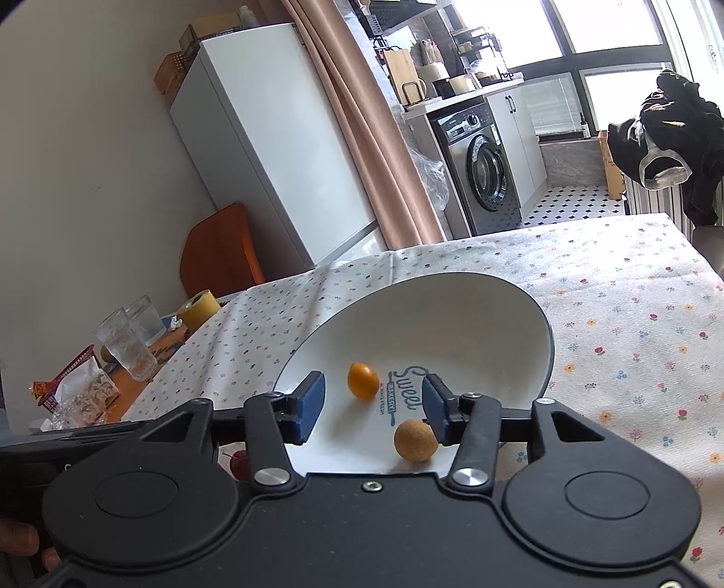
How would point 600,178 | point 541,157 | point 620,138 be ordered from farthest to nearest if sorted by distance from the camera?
point 541,157, point 600,178, point 620,138

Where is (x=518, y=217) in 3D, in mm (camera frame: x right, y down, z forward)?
(922, -510, 1951)

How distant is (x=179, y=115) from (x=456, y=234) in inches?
55.09

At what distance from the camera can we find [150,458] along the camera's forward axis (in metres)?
0.05

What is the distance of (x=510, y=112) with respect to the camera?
1881 mm

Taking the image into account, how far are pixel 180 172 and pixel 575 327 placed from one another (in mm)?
1495

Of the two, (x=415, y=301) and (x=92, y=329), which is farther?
(x=92, y=329)

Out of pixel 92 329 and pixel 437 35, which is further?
pixel 437 35

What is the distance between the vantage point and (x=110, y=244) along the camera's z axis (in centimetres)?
103.6

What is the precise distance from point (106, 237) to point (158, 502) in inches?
56.88

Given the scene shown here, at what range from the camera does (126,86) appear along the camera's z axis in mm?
945

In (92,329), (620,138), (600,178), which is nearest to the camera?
(620,138)

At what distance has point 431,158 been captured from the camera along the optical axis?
1.47 meters

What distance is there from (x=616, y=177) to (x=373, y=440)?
7.589 ft

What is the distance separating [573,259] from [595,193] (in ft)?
7.38

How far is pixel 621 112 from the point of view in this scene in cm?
164.9

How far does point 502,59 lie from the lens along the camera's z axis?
1.93 meters

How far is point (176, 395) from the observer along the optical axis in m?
0.39

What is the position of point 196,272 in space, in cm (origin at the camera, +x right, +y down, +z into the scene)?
(-71.3, -10.3, 123.4)

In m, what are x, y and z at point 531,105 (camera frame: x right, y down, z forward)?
(1.247, -1.507, 2.107)

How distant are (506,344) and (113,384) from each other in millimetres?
664

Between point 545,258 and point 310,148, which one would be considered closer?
point 545,258

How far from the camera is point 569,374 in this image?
7.56 inches
